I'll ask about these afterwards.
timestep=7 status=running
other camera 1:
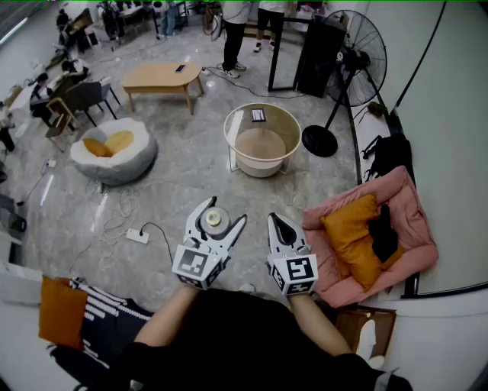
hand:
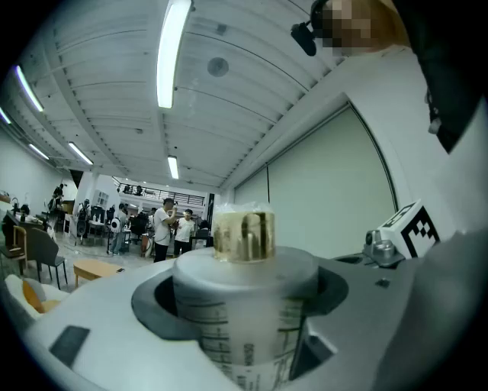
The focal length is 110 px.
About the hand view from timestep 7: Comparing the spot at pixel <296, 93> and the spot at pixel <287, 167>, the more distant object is the spot at pixel <287, 167>.
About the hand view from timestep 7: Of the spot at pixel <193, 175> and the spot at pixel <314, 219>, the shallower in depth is the spot at pixel <314, 219>.
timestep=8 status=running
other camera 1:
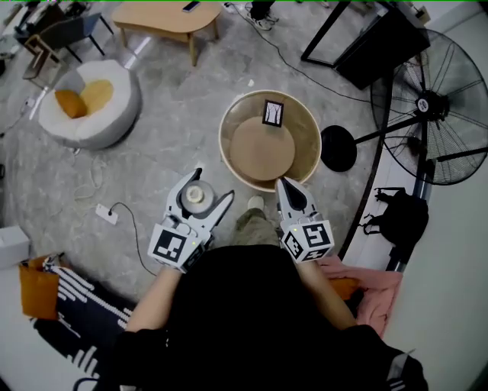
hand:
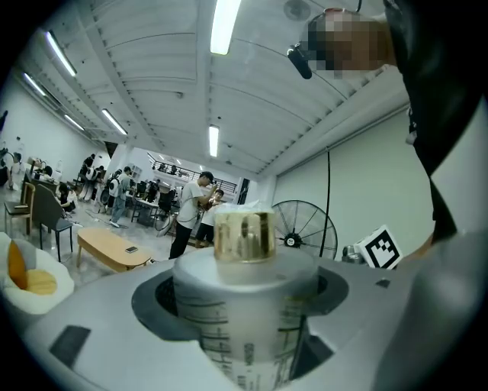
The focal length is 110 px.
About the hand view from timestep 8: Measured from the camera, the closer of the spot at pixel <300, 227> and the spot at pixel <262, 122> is the spot at pixel <300, 227>.
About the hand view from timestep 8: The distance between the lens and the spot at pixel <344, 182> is 1.28 metres.
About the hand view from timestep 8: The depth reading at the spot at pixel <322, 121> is 1.48 metres.
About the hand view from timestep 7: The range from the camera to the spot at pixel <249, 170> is 2.75 metres.
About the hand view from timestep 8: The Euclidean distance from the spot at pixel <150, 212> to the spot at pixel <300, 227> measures 4.66 metres.
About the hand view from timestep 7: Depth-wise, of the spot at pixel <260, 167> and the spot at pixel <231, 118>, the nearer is the spot at pixel <231, 118>.
